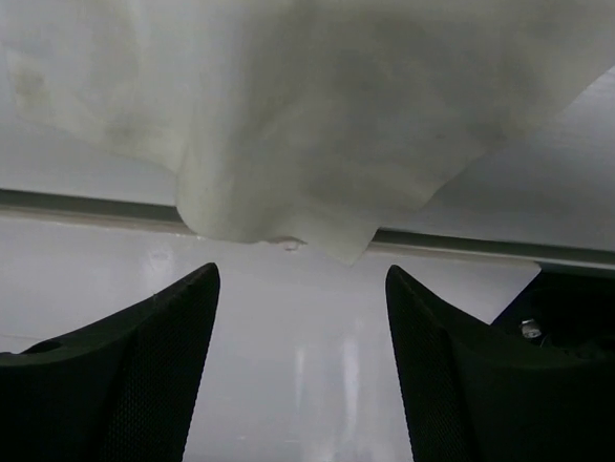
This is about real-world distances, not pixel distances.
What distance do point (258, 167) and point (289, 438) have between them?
16.11 inches

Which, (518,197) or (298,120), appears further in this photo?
(518,197)

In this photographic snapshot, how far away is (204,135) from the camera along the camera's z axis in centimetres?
16.2

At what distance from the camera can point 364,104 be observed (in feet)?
0.485

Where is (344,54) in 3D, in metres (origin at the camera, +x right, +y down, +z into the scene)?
(0.012, -0.058, 0.134)

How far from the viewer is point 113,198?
0.196 m

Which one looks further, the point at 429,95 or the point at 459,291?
the point at 459,291

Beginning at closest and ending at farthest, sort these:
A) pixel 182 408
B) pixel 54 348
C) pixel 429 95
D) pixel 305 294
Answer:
pixel 54 348 < pixel 182 408 < pixel 429 95 < pixel 305 294

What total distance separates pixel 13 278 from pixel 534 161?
286 mm

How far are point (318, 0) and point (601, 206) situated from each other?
0.502 ft

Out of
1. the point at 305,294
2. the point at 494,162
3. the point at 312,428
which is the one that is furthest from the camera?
the point at 312,428

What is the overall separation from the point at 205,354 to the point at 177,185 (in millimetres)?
81

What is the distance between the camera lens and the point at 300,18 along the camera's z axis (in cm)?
12.6

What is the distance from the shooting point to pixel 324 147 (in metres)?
0.164

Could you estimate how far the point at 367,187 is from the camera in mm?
179

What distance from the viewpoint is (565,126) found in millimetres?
149

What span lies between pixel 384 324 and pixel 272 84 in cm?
17.5

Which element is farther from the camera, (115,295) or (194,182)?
(115,295)

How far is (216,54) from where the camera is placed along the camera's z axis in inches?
5.37

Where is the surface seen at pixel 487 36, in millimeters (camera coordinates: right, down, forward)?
(57, -61, 126)

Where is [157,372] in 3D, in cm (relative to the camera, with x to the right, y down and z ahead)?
(-3.3, 3.1, 9.3)

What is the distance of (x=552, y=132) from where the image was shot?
0.152 metres
